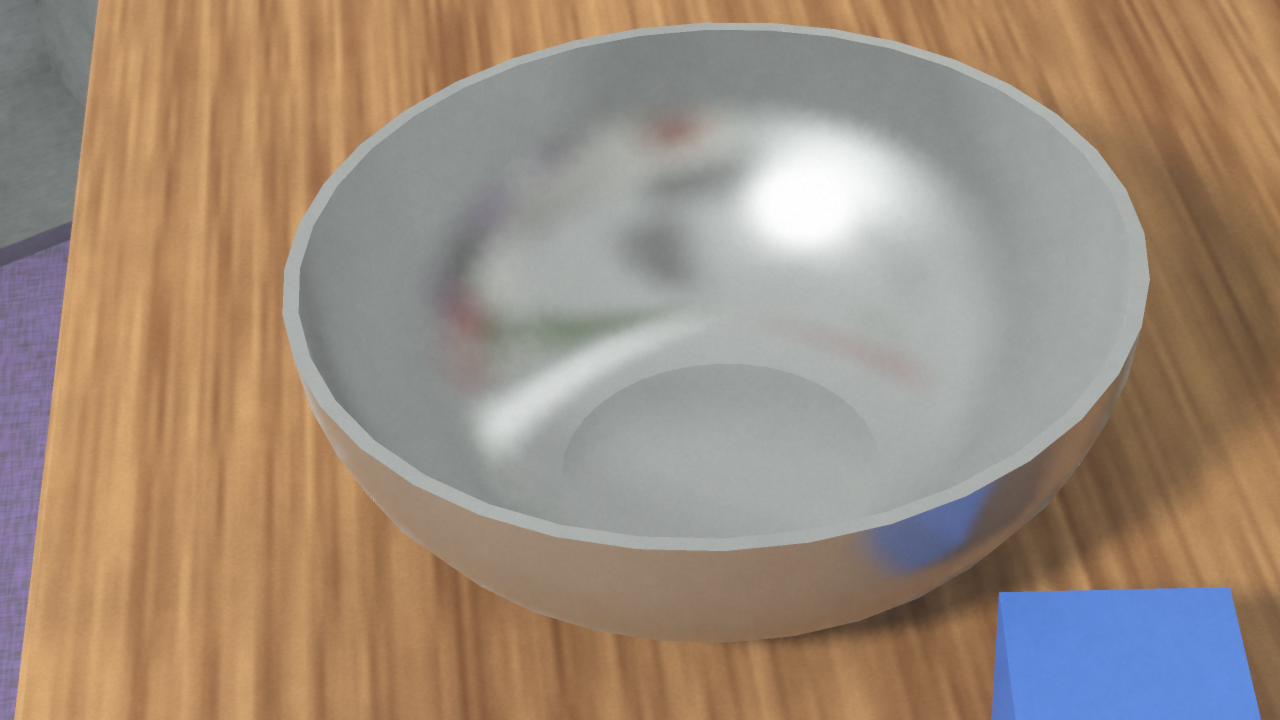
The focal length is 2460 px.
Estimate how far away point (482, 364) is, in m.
0.515
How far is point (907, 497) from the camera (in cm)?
48.9
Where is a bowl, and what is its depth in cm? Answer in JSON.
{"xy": [717, 324], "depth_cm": 53.3}
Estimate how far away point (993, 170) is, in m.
0.511
